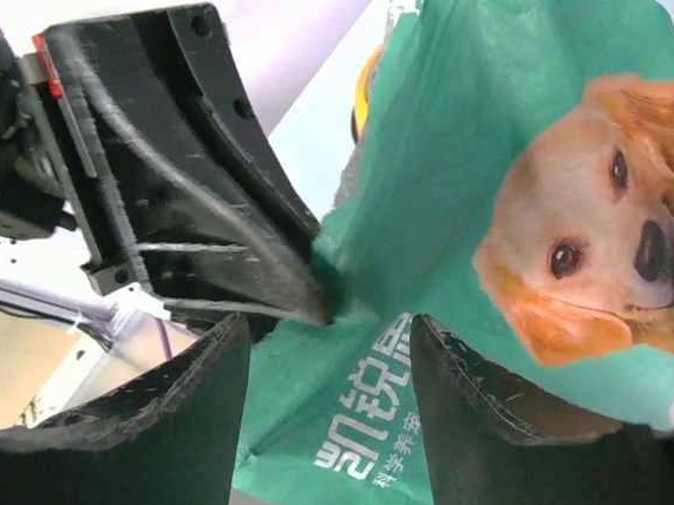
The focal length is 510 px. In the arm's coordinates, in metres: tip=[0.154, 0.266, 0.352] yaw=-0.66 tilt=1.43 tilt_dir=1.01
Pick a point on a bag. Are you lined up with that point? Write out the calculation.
Bag: at (582, 287)
Where the gripper would land if it went straight down: (378, 350)
Error right in the image ≈ 0.059 m
Error up in the image ≈ 0.025 m
Image right, in the arm's axes = (cos(yaw), sin(yaw)) = (cos(-0.66), sin(-0.66)) = (0.790, -0.613)
Image up, in the arm's axes = (-sin(yaw), cos(yaw)) = (0.613, 0.790)
Move = error right × image right + error up × image up = 0.059 × (0.790, -0.613) + 0.025 × (0.613, 0.790) = (0.062, -0.016) m
Target = tip + move = (0.154, 0.266) + (0.062, -0.016) = (0.216, 0.250) m
Length of the move = √(0.062² + (-0.016)²) = 0.064 m
Lined up (within 0.02 m)? 0.064 ≥ 0.02, so no
